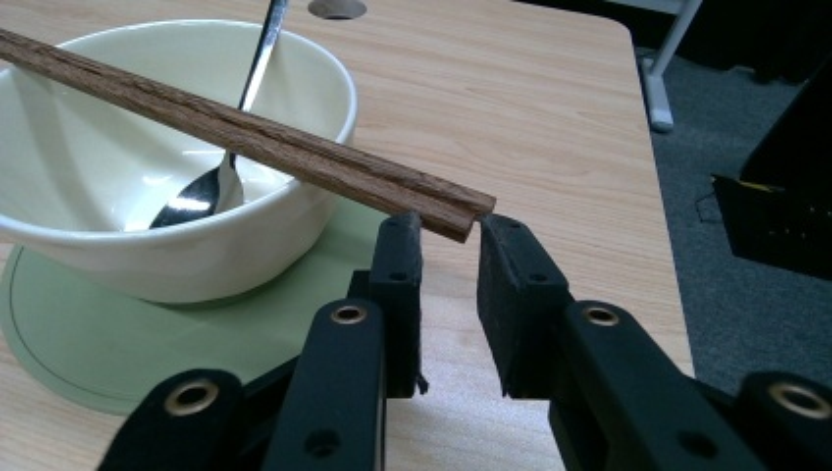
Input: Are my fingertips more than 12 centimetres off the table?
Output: No.
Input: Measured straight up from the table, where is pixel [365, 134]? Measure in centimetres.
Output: 0.0
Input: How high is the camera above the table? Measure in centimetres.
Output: 15.2
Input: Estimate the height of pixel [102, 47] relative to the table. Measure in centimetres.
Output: 6.7
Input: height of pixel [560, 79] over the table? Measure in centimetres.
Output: 0.0
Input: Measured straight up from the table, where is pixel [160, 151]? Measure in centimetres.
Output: 2.5
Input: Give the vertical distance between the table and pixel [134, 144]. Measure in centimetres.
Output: 3.1
